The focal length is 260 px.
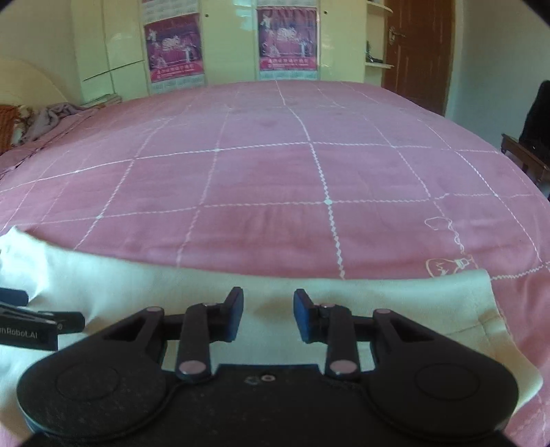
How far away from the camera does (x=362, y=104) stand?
2.065 feet

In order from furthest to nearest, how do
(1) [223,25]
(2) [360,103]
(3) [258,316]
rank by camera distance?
(1) [223,25] > (2) [360,103] > (3) [258,316]

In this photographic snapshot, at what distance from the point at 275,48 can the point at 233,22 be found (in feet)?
1.09

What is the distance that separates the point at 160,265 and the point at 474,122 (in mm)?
2742

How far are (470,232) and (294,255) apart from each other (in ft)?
0.70

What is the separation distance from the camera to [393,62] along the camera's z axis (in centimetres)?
172.3

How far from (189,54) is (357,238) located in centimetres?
172.4

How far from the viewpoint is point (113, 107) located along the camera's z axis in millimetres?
1006

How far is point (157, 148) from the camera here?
16.81 inches

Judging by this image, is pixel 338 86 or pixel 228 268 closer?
pixel 228 268

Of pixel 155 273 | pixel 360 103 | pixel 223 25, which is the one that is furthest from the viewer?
pixel 223 25

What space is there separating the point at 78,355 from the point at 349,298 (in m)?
0.16

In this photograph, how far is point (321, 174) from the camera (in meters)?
0.33

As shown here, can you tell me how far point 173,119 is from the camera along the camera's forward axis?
573mm

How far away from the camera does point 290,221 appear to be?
26.5cm

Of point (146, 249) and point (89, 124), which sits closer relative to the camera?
point (146, 249)

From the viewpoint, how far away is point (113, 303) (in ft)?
0.60

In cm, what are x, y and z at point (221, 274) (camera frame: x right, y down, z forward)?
(-3.8, 3.1, 19.8)

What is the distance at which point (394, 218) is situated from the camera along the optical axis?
260mm

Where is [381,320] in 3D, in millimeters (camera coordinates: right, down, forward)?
(40, 31, 84)

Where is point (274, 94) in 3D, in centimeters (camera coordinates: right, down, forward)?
(1.3, -47.3, 77.2)

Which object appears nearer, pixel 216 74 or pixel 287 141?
pixel 287 141

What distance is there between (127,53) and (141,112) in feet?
3.57
